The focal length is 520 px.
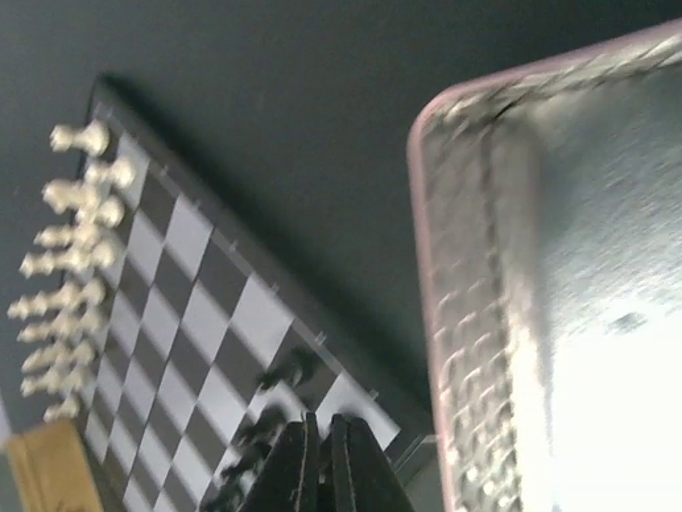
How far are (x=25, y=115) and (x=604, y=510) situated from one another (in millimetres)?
472

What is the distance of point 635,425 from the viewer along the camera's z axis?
157 millimetres

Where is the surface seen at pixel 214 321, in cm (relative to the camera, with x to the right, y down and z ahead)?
(-6.5, 3.3, 26.0)

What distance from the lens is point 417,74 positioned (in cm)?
18.6

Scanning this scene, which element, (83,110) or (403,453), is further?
(83,110)

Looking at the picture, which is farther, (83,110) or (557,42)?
(83,110)

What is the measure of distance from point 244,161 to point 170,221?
2.22 inches

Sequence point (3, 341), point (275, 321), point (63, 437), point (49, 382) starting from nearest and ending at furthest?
1. point (275, 321)
2. point (49, 382)
3. point (63, 437)
4. point (3, 341)

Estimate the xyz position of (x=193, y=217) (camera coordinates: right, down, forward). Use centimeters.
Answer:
(-7.5, -2.0, 25.8)

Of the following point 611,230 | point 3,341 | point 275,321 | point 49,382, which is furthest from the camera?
point 3,341

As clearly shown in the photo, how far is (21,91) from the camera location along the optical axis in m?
0.414

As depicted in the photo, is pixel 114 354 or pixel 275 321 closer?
pixel 275 321

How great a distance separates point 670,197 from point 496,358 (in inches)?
2.62

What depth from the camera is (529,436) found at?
17.7cm

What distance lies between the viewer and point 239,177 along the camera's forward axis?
10.00 inches

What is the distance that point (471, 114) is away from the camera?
147mm

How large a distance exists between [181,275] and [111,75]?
0.471 feet

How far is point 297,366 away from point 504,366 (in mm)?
87

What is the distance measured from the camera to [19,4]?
0.391 metres

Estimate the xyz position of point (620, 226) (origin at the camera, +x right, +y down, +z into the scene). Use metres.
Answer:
(0.080, -0.008, 0.151)

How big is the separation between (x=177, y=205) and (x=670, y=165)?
0.697 feet

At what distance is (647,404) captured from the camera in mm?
155

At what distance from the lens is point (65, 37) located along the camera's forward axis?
13.78 inches
